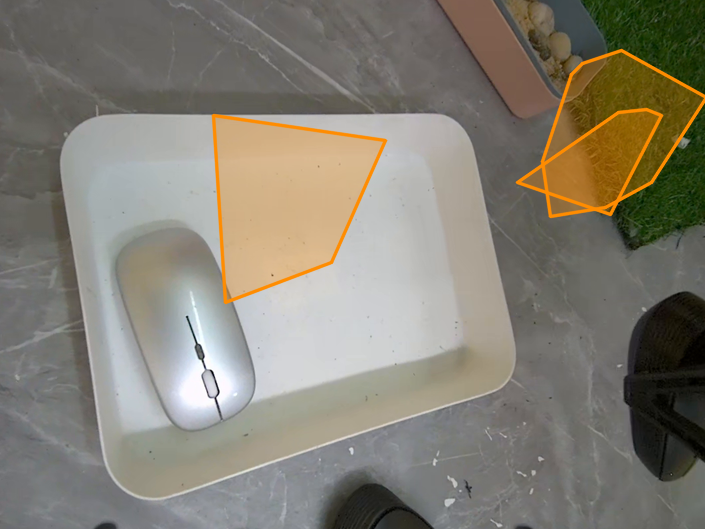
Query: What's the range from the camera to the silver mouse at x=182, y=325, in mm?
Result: 238
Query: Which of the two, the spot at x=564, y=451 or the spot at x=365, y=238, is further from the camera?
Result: spot at x=564, y=451
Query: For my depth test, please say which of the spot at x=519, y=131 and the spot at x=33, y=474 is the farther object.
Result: spot at x=519, y=131
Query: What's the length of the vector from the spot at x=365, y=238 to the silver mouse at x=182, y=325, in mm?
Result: 148
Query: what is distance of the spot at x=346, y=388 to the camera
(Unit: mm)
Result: 302
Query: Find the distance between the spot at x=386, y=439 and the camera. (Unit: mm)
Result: 311
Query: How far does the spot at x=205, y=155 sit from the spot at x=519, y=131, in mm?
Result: 292
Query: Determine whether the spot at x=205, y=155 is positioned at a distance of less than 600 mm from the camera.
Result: yes
